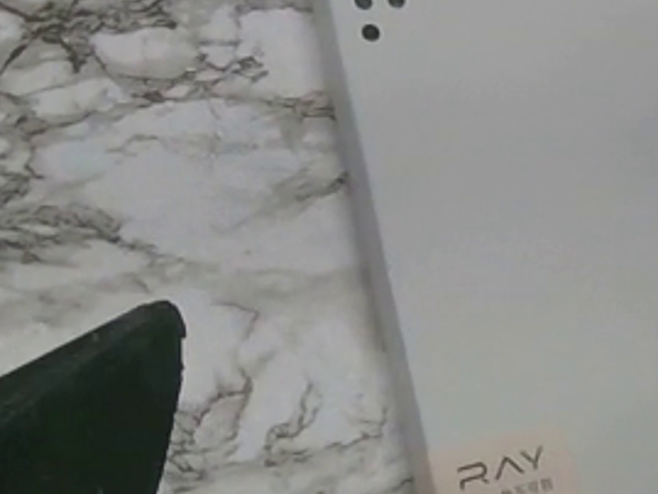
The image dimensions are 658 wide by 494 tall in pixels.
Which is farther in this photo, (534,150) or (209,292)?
(534,150)

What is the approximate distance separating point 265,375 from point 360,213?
0.076 m

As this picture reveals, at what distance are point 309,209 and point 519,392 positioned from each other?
0.117 m

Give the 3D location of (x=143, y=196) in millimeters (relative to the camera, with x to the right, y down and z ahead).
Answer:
(-72, -20, 399)

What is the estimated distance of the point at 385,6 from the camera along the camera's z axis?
0.416 metres

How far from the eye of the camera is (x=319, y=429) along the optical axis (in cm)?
39.2

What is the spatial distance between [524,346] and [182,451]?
0.469 ft

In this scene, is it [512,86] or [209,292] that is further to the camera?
[512,86]

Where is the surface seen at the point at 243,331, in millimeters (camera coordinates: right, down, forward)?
(-32, 33, 395)

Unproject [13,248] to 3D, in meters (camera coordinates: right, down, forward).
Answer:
(-0.116, 0.000, 0.387)

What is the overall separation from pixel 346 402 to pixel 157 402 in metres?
0.253

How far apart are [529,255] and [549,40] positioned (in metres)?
0.106

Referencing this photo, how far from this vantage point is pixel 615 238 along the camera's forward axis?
0.426m

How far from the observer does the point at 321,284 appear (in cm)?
40.4

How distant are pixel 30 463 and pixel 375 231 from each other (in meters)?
0.294

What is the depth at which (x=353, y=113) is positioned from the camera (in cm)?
40.1

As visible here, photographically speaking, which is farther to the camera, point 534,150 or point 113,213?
point 534,150

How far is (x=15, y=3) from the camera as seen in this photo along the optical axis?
0.408 metres

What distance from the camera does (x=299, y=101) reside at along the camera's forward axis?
0.419 m

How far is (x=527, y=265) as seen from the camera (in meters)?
0.413

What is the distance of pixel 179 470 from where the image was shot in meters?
0.380
